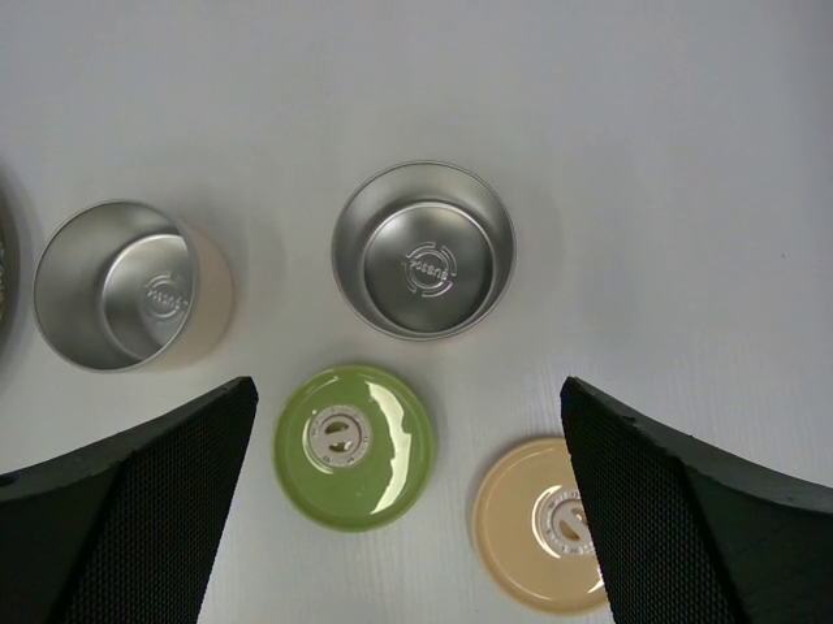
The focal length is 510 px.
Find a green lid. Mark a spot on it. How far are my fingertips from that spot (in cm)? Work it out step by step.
Where the fingertips would meet: pixel (403, 385), depth ≈ 14.9 cm
Green lid: pixel (354, 436), depth ≈ 35.8 cm
Ahead = object depth − fingertip depth = 35.8 − 14.9 = 20.9 cm
Right of the fingertips ≈ -4.0 cm
Down from the fingertips ≈ 6.4 cm
Distance = √(ahead² + right² + down²) = √(20.9² + (-4.0)² + 6.4²) = 22.2 cm
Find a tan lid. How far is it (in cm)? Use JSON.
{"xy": [534, 542], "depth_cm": 34.2}
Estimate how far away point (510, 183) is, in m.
0.38
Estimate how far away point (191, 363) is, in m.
0.38
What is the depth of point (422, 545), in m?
0.35
